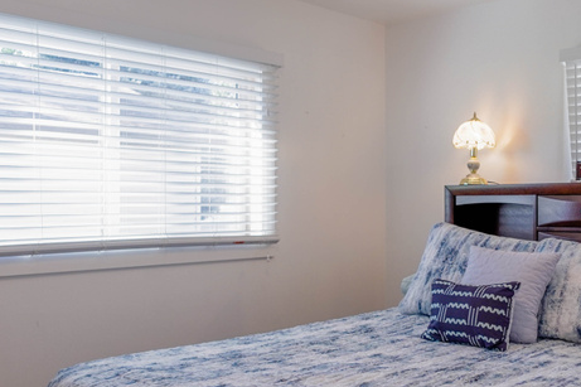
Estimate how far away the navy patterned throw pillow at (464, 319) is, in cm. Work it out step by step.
Endpoints: (422, 337), (519, 283)
Actual size ≈ 40.6 cm
Apparent size = sqrt((519 - 422)^2 + (337 - 283)^2) = 111 px
Focal length ≈ 700 px
Depth = focal length * actual size / apparent size = 700 * 40.6 / 111 = 256.0 cm
